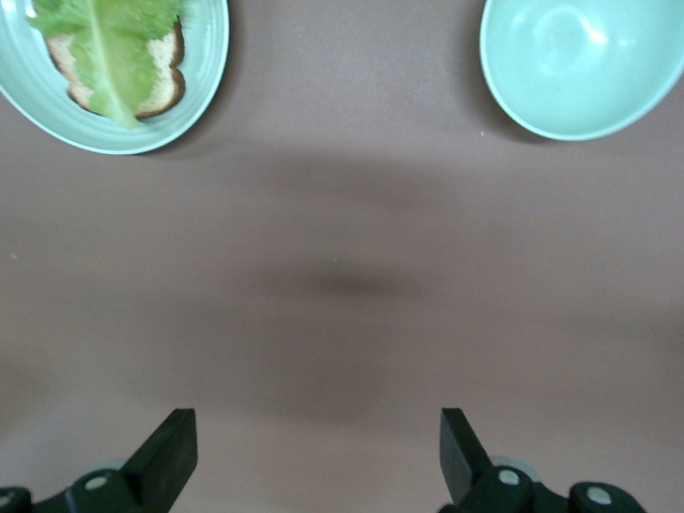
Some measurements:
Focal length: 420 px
How far the fingers are from the blue plate @ (32, 84)? -> approx 354 mm
